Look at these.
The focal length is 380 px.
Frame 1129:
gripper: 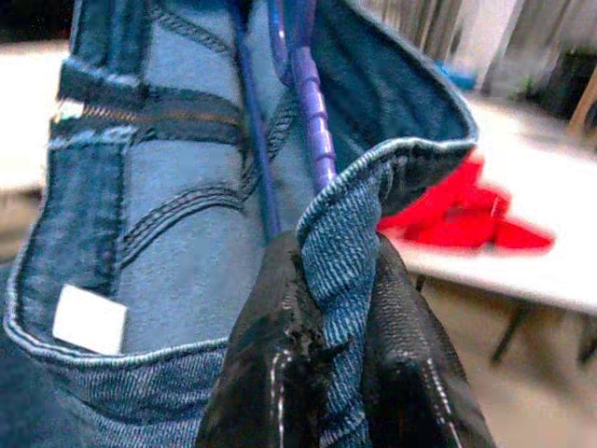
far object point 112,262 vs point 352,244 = point 112,262
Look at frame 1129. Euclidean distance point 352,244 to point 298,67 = 8.8 centimetres
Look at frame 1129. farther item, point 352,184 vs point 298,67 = point 298,67
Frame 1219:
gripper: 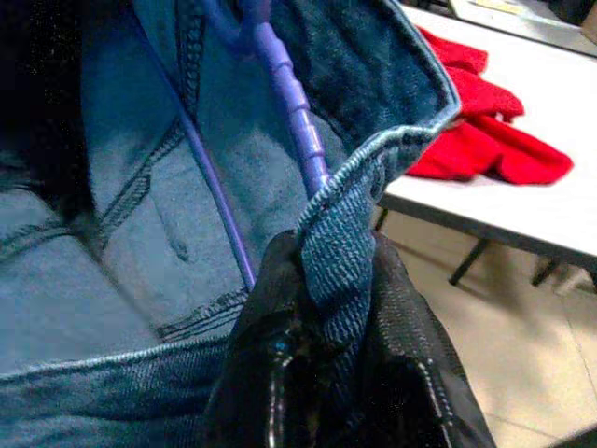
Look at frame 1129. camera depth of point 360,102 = 13.4 centimetres
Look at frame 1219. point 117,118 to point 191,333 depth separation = 5.2 centimetres
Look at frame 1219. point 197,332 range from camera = 13.8 centimetres
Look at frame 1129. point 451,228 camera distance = 46.9 centimetres
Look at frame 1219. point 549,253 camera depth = 30.8 centimetres
